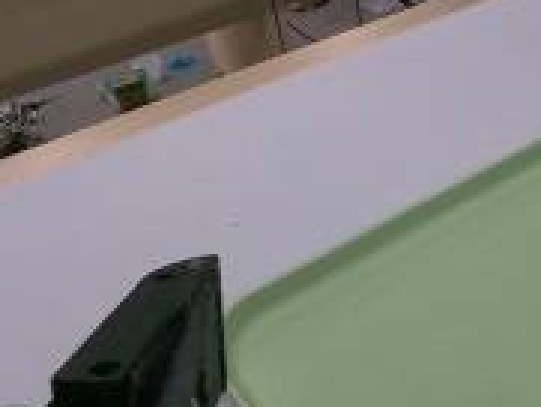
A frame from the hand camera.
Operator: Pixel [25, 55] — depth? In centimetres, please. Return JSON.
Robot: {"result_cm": 162}
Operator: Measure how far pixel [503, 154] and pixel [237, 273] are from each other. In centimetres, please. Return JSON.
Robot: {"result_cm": 17}
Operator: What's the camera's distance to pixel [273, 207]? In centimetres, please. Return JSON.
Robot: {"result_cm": 37}
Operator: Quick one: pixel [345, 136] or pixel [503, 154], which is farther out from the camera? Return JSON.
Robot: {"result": "pixel [345, 136]"}
